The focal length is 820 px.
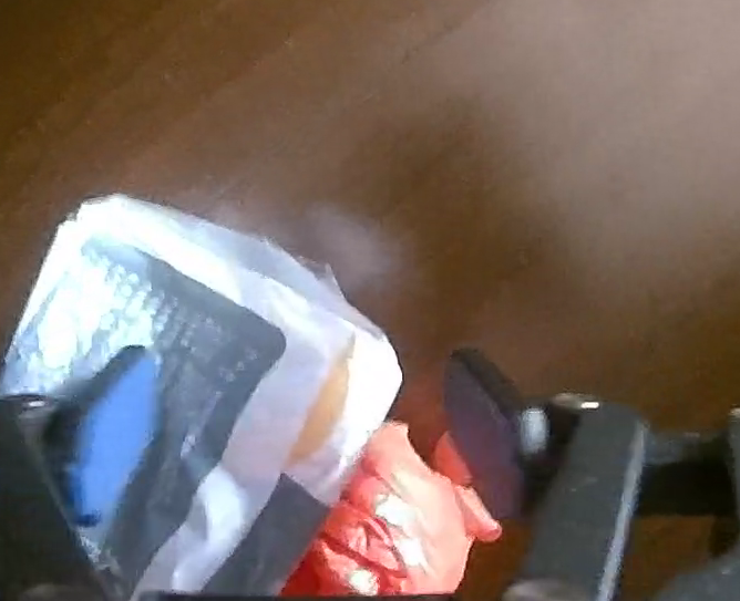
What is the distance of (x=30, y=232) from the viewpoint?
210mm

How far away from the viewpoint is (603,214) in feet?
0.648

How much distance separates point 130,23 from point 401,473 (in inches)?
5.07

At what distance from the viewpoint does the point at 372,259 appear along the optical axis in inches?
8.04

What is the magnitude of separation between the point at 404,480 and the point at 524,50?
10.4cm

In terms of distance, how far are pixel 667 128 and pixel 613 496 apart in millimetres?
138

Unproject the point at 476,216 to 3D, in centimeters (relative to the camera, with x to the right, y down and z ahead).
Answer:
(2.6, -2.0, 20.0)

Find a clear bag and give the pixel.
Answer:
[211, 363]

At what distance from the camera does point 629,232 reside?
0.650ft

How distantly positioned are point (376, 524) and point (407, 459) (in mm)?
18

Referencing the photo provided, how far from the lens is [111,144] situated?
203mm

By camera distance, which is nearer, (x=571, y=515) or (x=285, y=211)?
(x=571, y=515)

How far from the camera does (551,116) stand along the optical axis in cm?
19.4

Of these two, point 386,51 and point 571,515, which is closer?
point 571,515

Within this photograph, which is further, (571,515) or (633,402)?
(633,402)

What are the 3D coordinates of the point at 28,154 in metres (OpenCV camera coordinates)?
(-0.091, -0.038, 0.205)

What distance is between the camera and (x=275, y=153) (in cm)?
20.1

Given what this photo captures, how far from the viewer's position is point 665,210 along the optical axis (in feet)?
0.645
